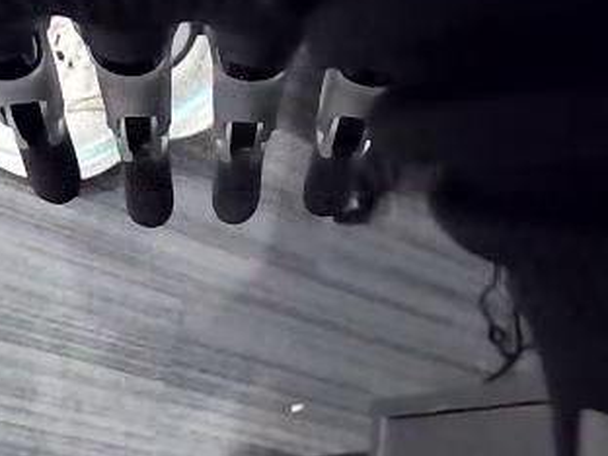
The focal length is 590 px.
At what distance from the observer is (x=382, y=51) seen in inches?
2.49

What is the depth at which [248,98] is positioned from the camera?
0.489 feet

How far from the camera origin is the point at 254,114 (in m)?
0.154

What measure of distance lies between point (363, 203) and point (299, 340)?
0.710ft

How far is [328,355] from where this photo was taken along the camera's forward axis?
2.394 ft

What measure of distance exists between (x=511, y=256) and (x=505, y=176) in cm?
1.0

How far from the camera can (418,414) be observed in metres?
0.419

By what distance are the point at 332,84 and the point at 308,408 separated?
0.617 metres

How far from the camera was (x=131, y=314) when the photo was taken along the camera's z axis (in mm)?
629

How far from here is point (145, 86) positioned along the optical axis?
0.489 feet

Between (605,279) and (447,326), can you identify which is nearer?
(605,279)

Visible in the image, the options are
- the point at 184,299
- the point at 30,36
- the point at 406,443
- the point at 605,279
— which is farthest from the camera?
the point at 184,299

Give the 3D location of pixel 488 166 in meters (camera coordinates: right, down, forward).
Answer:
(0.019, -0.006, 0.064)

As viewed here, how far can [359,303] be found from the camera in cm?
77.3

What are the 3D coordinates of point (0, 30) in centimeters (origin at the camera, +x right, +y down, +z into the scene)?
(-4.6, -3.0, 9.1)

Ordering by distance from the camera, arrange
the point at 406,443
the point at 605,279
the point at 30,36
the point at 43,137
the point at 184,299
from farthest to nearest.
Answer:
the point at 184,299 > the point at 406,443 > the point at 43,137 > the point at 30,36 > the point at 605,279

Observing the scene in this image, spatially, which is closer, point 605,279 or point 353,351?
point 605,279

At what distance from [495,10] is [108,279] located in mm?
622

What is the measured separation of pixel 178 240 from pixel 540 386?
0.437 meters

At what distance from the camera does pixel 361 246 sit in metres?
0.798

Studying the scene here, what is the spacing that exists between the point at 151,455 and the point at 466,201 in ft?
2.016

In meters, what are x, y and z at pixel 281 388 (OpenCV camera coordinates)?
(-0.027, 0.194, 0.689)

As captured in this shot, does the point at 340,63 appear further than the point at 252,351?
No
